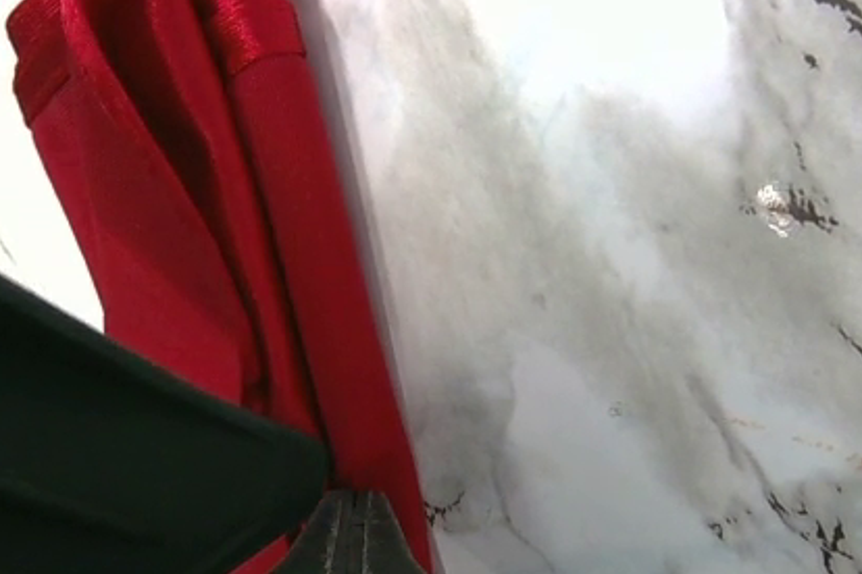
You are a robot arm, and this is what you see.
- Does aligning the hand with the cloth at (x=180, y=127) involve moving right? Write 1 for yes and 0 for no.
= 0
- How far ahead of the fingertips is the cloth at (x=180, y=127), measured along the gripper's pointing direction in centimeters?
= 4.7
